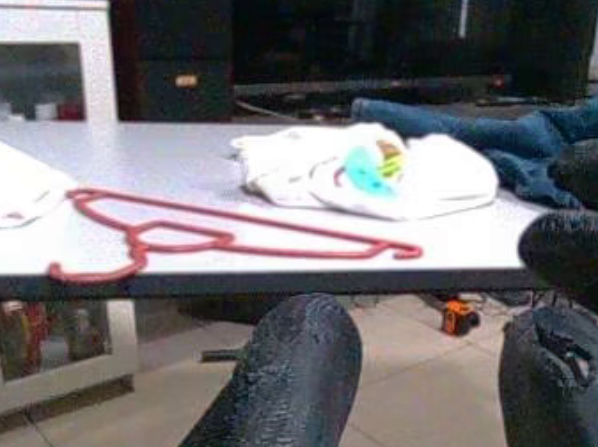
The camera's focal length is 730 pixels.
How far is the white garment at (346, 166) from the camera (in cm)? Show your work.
True size ≈ 27.0 cm
Endpoints: (235, 153), (497, 185)
Size in the image = √((497 − 235)² + (185 − 153)²) = 264 px
Depth = focal length × true size / size in the image = 730 × 27.0 / 264 = 74.7 cm
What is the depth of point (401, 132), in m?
0.81
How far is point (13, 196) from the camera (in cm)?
64.4
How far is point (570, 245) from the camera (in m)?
0.16
